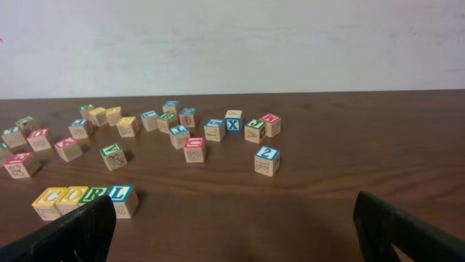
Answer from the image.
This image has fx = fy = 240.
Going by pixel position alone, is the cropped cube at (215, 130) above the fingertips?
Yes.
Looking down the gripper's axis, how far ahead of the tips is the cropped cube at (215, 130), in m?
To be level with the cropped cube at (215, 130), the gripper must still advance 0.315 meters.
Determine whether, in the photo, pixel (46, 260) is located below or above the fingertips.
In the photo, pixel (46, 260) is below the fingertips.
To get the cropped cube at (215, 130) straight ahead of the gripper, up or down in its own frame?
In the gripper frame, the vertical direction toward the cropped cube at (215, 130) is down.
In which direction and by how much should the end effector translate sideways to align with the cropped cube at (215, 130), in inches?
With respect to the gripper tips, the lateral displacement of the cropped cube at (215, 130) is 1.1 inches to the left.
